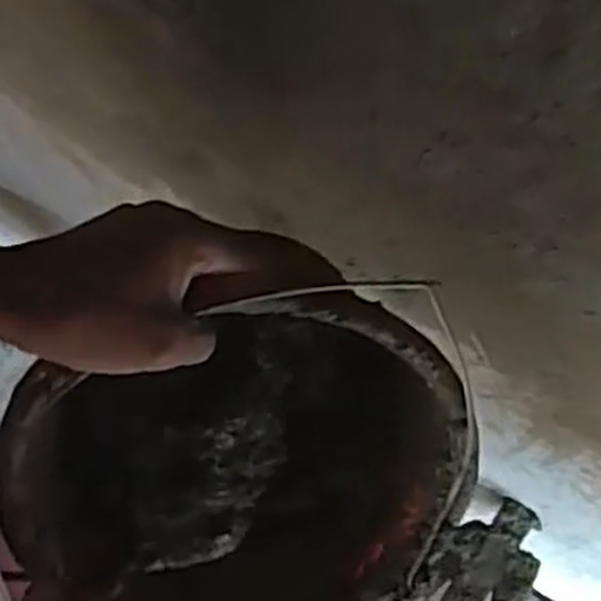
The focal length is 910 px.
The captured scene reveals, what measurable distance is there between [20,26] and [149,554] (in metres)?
0.481

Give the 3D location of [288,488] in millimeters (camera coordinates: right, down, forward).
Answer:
(-8, 116, 570)

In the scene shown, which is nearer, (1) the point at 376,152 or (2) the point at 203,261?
(2) the point at 203,261

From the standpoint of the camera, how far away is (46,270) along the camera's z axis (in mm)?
390

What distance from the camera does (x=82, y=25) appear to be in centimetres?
68.4

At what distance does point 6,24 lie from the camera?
79.6cm

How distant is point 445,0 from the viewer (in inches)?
16.35

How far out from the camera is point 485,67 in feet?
1.452

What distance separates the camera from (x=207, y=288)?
41.0cm

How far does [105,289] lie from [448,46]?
0.672ft

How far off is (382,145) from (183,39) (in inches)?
6.02

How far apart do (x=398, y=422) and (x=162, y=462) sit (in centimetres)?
14.2

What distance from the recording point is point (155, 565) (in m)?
0.512

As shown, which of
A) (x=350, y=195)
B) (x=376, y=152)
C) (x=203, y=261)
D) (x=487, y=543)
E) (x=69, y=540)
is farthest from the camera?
(x=487, y=543)

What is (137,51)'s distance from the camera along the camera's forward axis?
67.4 centimetres

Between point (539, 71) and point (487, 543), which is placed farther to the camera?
point (487, 543)

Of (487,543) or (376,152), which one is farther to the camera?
(487,543)

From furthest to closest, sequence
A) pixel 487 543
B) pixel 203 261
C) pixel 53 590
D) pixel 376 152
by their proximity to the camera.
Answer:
pixel 487 543
pixel 376 152
pixel 53 590
pixel 203 261

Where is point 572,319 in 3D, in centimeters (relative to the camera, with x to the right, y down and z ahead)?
(19.8, 1.4, 65.7)

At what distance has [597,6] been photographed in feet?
1.175

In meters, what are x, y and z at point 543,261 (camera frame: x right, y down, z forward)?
(0.162, -0.026, 0.602)

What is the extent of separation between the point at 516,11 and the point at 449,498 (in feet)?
0.816

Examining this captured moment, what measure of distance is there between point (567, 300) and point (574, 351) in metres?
0.105
